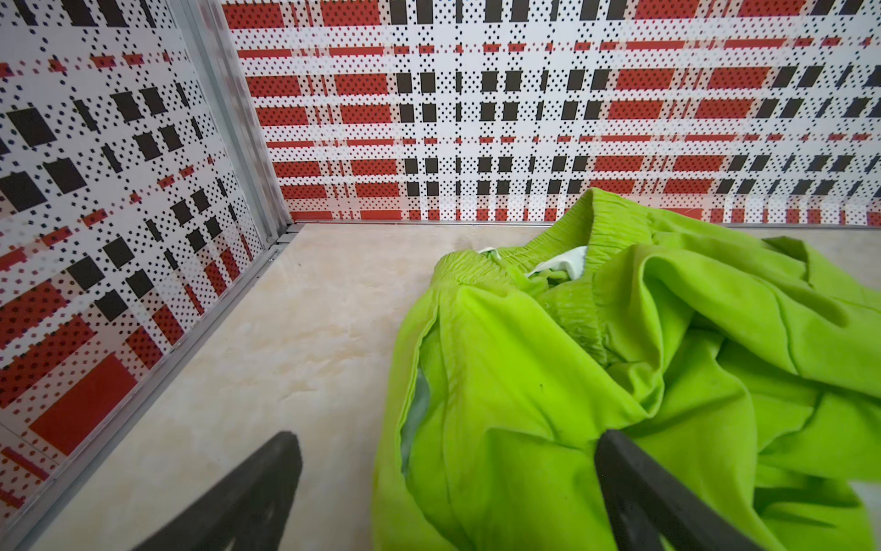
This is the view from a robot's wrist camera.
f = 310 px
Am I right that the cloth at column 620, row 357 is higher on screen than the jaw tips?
yes
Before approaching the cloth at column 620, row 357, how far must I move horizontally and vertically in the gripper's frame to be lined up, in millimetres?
95mm to the right, 25mm down
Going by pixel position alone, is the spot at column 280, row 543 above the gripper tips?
no
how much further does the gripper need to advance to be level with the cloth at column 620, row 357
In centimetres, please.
about 6.6cm
